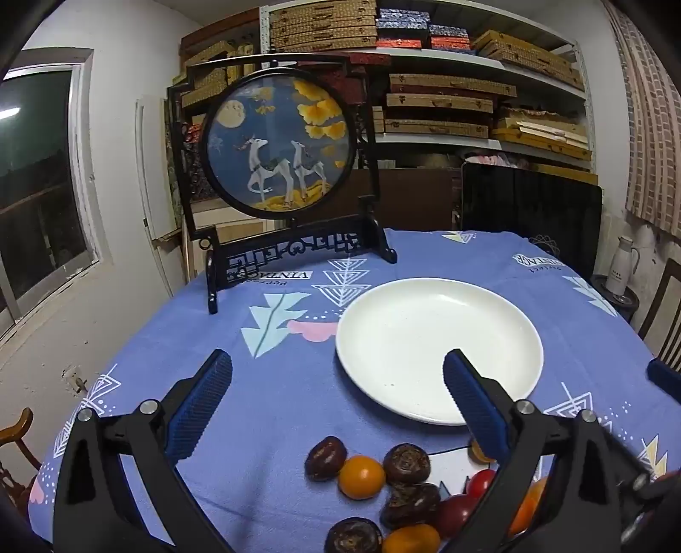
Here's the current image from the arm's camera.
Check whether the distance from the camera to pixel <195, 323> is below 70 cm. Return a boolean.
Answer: True
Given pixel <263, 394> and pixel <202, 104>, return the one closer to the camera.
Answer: Pixel <263, 394>
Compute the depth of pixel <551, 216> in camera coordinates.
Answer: About 96.5 cm
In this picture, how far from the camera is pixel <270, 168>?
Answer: About 44.6 cm
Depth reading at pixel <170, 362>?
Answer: About 30.3 cm
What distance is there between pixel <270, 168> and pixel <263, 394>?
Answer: About 38.5 cm
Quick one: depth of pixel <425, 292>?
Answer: About 38.7 cm
